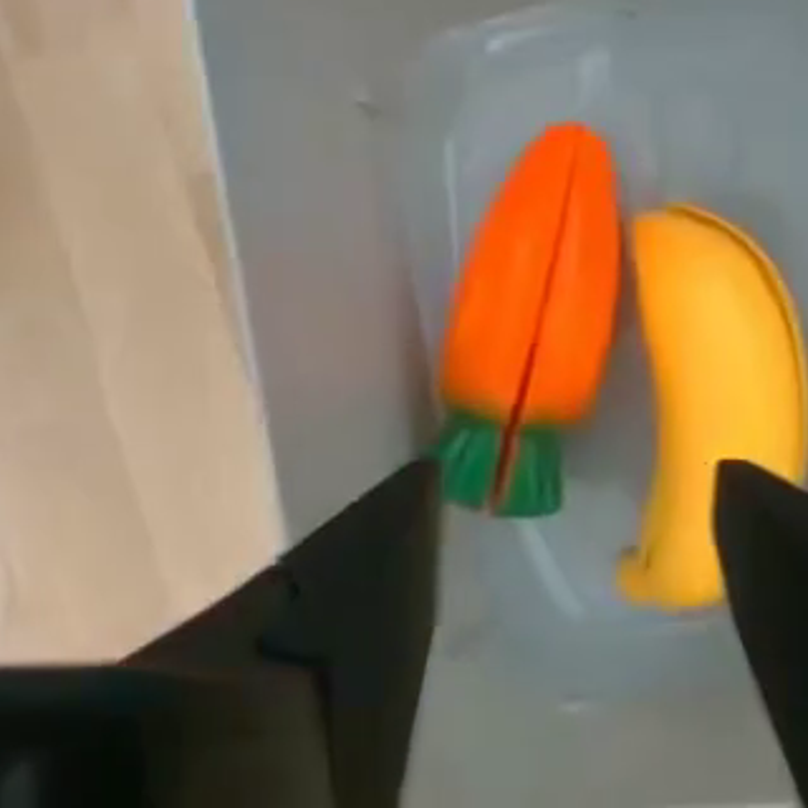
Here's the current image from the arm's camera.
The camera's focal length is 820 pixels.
Which way the yellow banana moves to reach the translucent grey tupperware tub @ (266,228), left or right in the image: left.
The vertical direction in the image that takes the gripper toward the translucent grey tupperware tub @ (266,228) is up.
The way the translucent grey tupperware tub @ (266,228) must go, vertically in the frame, to land at the yellow banana is down.
